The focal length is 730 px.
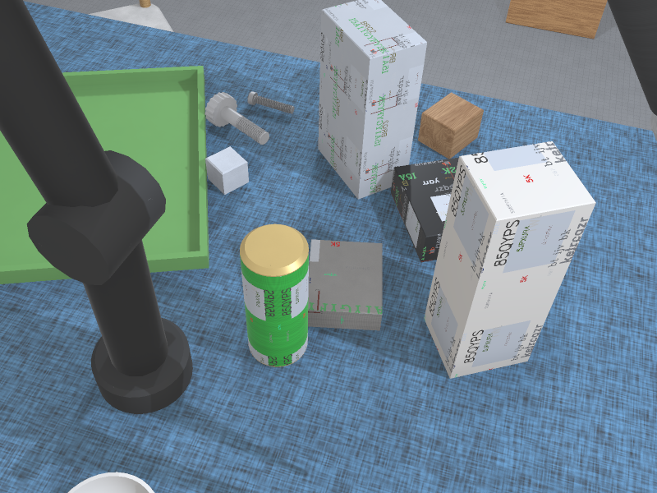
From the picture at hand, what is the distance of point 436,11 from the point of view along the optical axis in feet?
9.096

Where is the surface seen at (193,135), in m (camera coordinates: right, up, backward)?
(-0.156, 0.128, -0.839)

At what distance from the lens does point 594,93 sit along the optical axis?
2.460 meters

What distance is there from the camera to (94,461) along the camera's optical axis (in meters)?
0.578

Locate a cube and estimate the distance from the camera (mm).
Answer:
(227, 170), 759 mm

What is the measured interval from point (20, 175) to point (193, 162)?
0.605ft

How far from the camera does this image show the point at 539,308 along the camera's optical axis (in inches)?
23.12

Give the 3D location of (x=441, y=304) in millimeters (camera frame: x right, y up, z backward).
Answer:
(97, -50, -624)

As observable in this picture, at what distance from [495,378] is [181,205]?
36.3cm

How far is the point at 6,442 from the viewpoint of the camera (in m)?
0.587

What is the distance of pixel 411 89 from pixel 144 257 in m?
0.324

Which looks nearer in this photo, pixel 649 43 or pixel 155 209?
pixel 649 43

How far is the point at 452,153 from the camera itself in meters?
0.823

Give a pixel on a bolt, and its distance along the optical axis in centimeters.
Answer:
[268, 103], 87.0 centimeters

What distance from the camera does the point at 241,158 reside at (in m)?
0.772

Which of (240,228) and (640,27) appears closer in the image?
(640,27)

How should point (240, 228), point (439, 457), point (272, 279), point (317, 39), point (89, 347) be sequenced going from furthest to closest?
point (317, 39)
point (240, 228)
point (89, 347)
point (439, 457)
point (272, 279)

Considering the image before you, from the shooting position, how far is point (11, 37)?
38.3 cm

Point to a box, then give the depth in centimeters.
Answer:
(503, 255), 51.8 centimeters

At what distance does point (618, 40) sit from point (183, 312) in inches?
97.40
